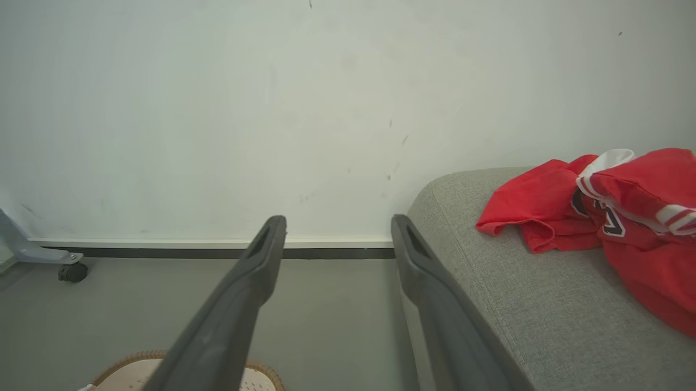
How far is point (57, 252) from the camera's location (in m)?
0.70

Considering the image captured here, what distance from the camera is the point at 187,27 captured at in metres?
0.47

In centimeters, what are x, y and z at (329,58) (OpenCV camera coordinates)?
(-3.0, -29.3, 48.5)

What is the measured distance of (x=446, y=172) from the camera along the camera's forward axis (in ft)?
1.95

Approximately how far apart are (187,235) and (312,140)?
0.46m

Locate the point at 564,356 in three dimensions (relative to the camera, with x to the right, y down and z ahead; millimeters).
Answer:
(167, 108, 191)

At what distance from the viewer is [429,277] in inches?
2.95

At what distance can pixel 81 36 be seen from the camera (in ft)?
1.57

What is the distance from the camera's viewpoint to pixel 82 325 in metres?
0.61

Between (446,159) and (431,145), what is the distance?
49mm

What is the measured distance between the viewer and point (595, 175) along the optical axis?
8.33 inches

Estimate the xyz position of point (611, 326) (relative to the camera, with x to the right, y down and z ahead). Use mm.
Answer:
(209, 87, 194)

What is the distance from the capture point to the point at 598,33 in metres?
0.43

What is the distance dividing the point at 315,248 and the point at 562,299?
576 millimetres

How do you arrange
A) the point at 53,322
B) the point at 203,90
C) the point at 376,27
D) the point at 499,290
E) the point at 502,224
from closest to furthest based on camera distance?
the point at 499,290 < the point at 502,224 < the point at 376,27 < the point at 203,90 < the point at 53,322

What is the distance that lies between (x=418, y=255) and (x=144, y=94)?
2.250ft

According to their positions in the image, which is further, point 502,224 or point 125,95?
point 125,95

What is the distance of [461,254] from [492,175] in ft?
0.62

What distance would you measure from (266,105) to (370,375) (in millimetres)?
574

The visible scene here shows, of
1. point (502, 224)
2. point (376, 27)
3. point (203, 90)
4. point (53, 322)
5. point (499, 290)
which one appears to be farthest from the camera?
point (53, 322)

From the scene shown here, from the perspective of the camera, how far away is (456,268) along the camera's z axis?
307 millimetres

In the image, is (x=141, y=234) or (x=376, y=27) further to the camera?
(x=141, y=234)

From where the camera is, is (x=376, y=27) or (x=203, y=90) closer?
(x=376, y=27)
